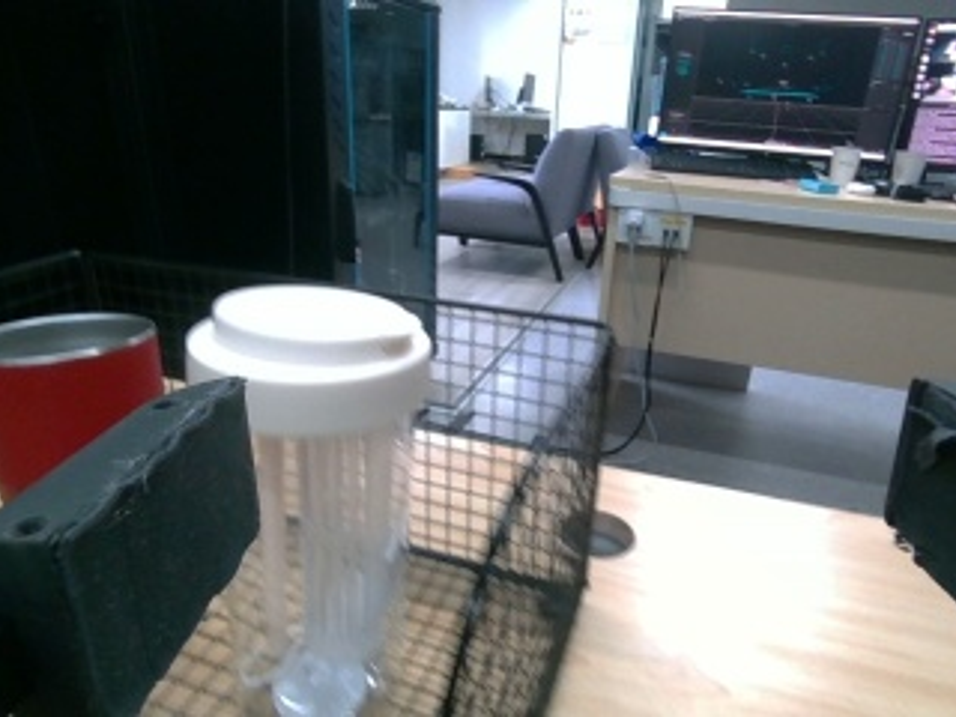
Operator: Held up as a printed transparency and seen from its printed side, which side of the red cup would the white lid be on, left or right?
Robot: right
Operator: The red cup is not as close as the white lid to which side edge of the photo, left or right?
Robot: right
